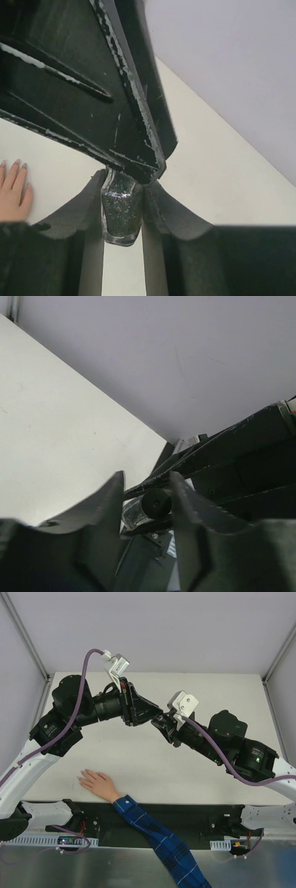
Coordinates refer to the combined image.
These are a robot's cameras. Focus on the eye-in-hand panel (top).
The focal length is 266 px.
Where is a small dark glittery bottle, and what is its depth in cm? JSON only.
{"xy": [122, 215], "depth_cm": 11.0}
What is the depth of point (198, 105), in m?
0.828
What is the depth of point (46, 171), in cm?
59.8
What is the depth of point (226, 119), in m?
0.813
